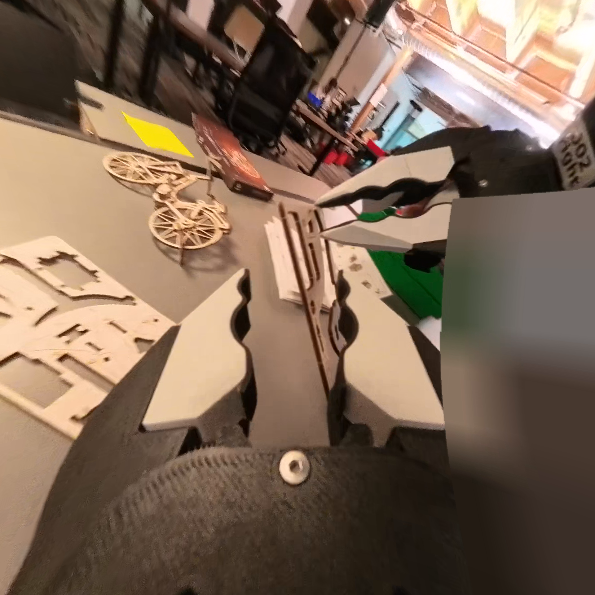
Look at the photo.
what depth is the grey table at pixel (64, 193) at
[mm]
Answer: Close to 227 millimeters.
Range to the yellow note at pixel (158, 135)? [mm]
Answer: 404 millimeters.
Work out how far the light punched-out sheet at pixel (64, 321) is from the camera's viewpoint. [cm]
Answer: Maybe 16.0 centimeters.
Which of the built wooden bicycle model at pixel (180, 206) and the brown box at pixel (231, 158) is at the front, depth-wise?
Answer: The built wooden bicycle model is closer to the camera.
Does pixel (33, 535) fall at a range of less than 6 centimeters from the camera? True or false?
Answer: False.
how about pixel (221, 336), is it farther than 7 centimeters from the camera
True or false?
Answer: True.
